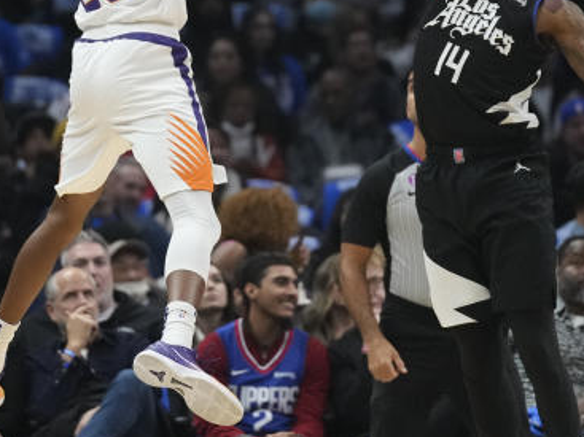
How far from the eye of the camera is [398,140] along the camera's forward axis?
29.0 meters

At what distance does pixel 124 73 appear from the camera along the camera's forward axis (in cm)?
1594

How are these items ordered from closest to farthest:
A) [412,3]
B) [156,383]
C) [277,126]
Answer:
1. [156,383]
2. [277,126]
3. [412,3]

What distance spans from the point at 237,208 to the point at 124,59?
24.6 feet

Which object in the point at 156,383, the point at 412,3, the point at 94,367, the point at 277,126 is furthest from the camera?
the point at 412,3

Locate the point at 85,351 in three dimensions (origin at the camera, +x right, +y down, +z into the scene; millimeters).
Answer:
(-953, 616, 20666)

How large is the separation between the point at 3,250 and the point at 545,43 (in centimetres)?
911

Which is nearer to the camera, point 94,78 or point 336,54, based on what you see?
point 94,78

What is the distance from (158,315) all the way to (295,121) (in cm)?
923

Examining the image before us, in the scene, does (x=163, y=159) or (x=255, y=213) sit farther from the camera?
(x=255, y=213)

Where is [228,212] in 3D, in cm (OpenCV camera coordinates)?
(-33, -3, 2347)

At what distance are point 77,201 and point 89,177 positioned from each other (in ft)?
0.32

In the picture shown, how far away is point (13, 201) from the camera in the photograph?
26.0m

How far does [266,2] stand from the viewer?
34819 millimetres

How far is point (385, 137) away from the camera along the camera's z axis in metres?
29.5

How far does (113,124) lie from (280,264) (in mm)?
4491

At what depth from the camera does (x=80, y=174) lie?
16.1 meters

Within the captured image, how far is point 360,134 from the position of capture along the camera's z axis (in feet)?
97.1

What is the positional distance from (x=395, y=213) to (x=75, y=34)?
14.1 metres

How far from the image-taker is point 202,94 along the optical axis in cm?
2930

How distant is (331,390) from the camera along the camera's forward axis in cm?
2092

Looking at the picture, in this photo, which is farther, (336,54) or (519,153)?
(336,54)

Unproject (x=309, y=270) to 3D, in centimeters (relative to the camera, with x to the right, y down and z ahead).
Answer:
(9, 28, 2412)
